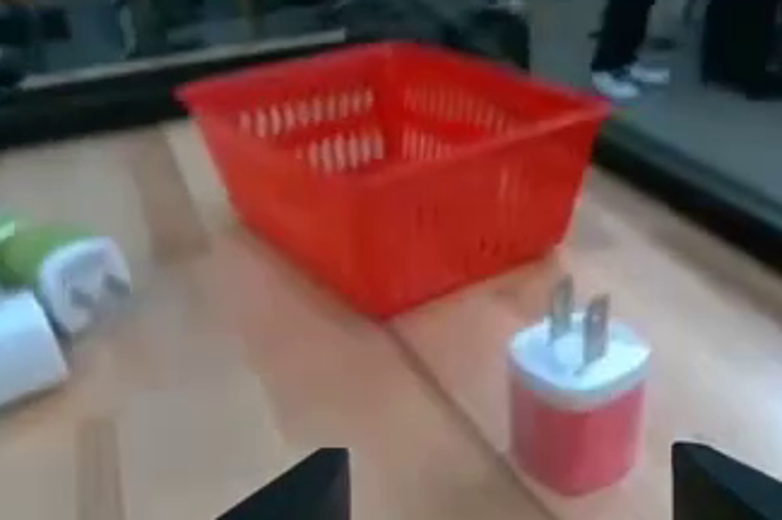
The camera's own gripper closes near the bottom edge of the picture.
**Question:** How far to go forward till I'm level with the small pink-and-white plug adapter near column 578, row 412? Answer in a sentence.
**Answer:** The small pink-and-white plug adapter near column 578, row 412 lies ahead of the gripper tips, along the gripper axis, by 7 centimetres.

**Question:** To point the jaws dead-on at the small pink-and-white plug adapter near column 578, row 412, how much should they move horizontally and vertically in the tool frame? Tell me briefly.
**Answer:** It's 2 centimetres right and 2 centimetres down.

